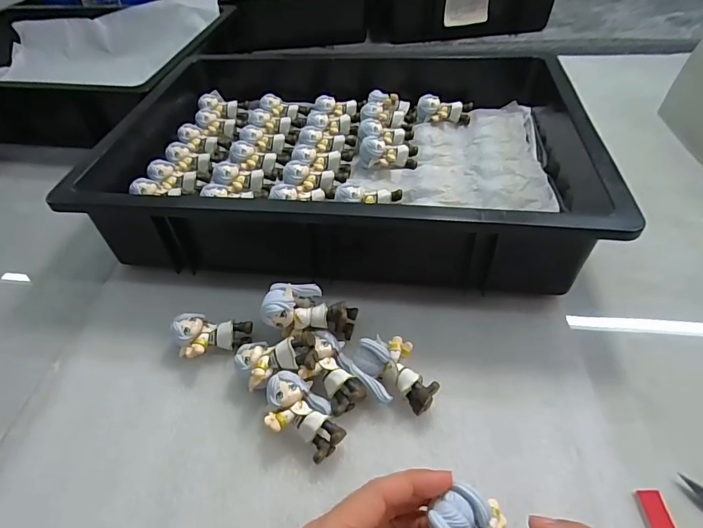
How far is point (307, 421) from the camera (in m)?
0.28
